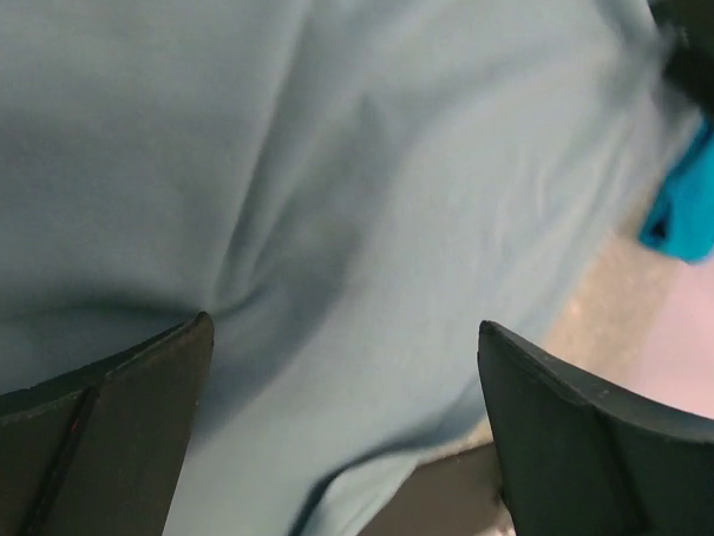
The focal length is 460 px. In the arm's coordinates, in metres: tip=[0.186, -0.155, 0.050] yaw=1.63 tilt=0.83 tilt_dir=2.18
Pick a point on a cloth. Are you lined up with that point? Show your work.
Cloth: at (357, 172)
Where the gripper would land, going straight down: (271, 280)
Gap right in the image ≈ 0.043 m
Gap up in the image ≈ 0.035 m
Image right, in the arm's axes = (cos(yaw), sin(yaw)) = (cos(1.63), sin(1.63)) = (-0.059, 0.998)
Image up, in the arm's axes = (-sin(yaw), cos(yaw)) = (-0.998, -0.059)
Move = gap right · image right + gap up · image up = 0.043 · (-0.059, 0.998) + 0.035 · (-0.998, -0.059) = (-0.037, 0.041) m
New position = tip + move = (0.186, -0.155) + (-0.037, 0.041) = (0.149, -0.114) m
Distance to move = √((-0.037)² + 0.041²) = 0.055 m
Lined up (within 0.02 m)? 0.055 ≥ 0.02, so no
